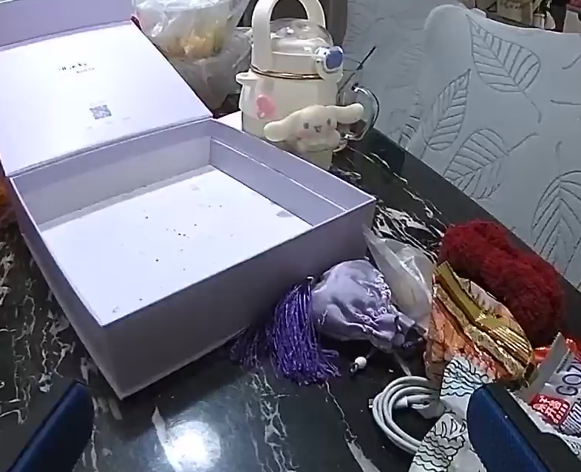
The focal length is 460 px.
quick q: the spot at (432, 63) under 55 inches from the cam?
Yes
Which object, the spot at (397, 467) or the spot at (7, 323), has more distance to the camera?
The spot at (7, 323)
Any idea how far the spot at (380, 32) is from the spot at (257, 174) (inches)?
About 28.7 inches
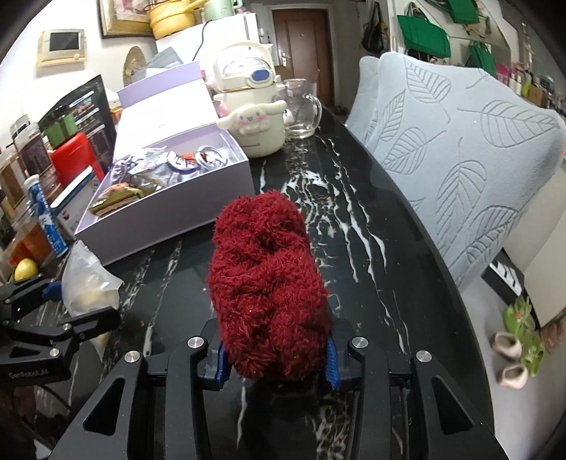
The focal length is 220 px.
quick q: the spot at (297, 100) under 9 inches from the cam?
No
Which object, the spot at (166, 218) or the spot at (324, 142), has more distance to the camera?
The spot at (324, 142)
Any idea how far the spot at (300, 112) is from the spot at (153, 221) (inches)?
About 12.0 inches
